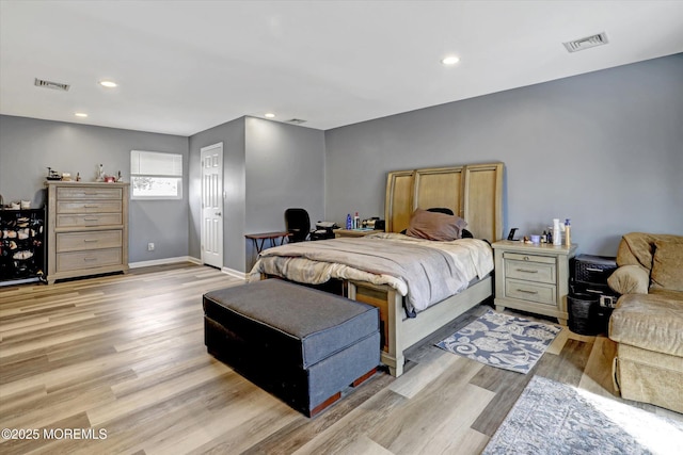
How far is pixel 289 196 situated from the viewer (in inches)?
221

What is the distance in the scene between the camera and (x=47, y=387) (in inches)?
84.4

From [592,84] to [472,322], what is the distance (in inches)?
105

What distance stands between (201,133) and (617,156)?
19.9 feet

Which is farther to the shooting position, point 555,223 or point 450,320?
point 555,223

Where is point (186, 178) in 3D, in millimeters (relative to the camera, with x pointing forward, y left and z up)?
(6574, 3048, 964)

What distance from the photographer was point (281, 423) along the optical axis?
5.86 ft

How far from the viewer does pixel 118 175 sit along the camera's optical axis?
577cm

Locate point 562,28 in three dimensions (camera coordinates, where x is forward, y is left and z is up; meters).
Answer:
(2.48, -1.64, 1.48)

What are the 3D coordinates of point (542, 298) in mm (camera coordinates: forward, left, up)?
(3277, -1968, -700)

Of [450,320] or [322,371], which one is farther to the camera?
[450,320]

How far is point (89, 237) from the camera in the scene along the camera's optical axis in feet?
16.7

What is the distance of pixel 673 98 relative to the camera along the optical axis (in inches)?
117

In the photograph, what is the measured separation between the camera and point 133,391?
209cm

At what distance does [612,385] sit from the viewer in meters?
2.11

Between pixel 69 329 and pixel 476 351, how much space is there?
3.58 metres

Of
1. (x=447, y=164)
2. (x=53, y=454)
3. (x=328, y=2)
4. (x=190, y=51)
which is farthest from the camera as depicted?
(x=447, y=164)

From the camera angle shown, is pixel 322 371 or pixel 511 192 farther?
pixel 511 192

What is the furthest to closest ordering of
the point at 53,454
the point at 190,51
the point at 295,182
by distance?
the point at 295,182, the point at 190,51, the point at 53,454

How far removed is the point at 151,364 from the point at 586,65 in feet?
15.0

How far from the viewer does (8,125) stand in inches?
191

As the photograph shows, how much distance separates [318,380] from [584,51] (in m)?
3.39

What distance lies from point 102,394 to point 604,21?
4189mm
